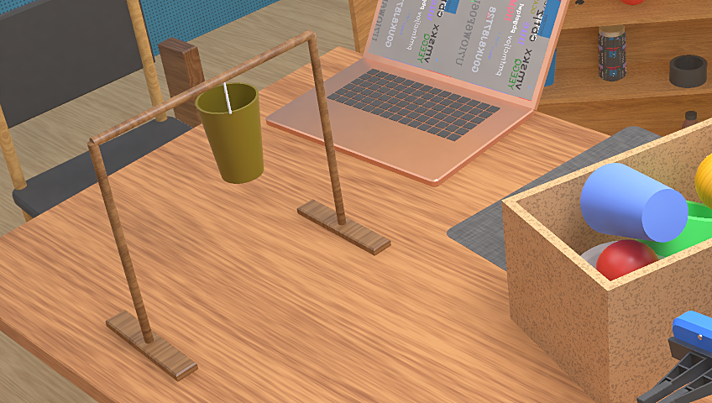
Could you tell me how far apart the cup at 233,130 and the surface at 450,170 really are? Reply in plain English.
Measured point to point, the cup at 233,130 and the surface at 450,170 are 0.4m apart.
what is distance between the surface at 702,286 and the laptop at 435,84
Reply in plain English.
The distance of the surface at 702,286 from the laptop at 435,84 is about 0.8m.
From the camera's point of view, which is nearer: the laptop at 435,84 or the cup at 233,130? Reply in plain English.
Of the two, the laptop at 435,84 and the cup at 233,130, the one nearest the camera is the cup.
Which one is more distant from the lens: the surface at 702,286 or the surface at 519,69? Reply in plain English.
Of the pair the surface at 702,286 and the surface at 519,69, the one farther out is the surface at 519,69.
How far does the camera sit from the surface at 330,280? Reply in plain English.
The distance from the camera to the surface at 330,280 is 1.6m.
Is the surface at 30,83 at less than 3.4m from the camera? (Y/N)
Y
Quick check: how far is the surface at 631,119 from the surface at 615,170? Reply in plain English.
The Euclidean distance from the surface at 631,119 to the surface at 615,170 measures 2.2m.
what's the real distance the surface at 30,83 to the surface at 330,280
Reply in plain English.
The distance from the surface at 30,83 to the surface at 330,280 is 1.4m.
